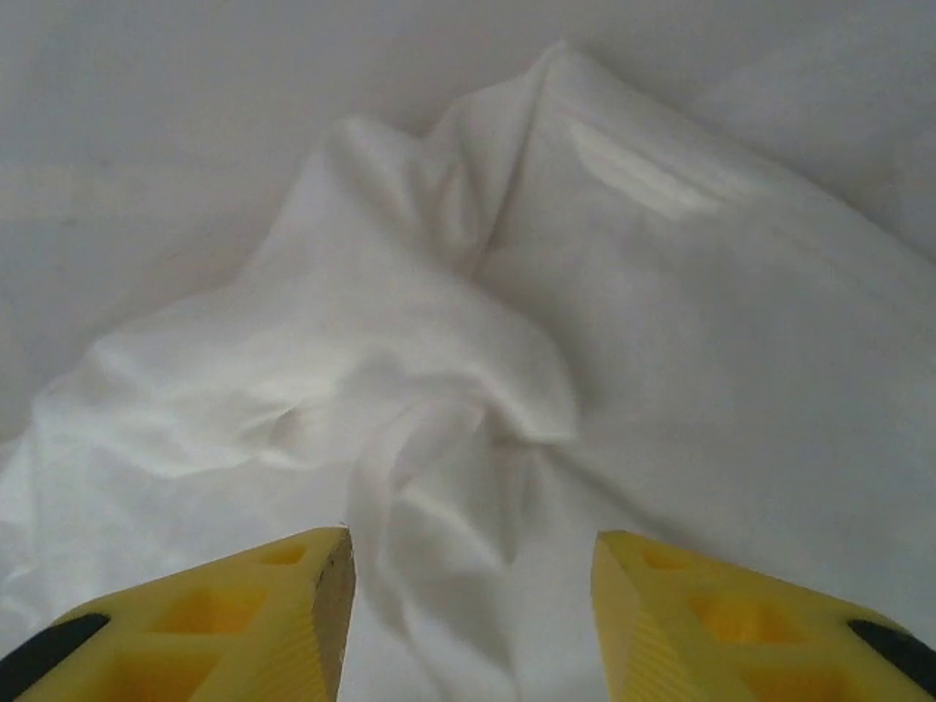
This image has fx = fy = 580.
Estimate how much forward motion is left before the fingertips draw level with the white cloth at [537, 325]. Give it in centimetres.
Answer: The along-axis distance from the fingertips to the white cloth at [537, 325] works out to 7.1 cm.
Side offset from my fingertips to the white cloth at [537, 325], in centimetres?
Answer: Measured sideways from the fingers, the position of the white cloth at [537, 325] is 1.7 cm to the right.
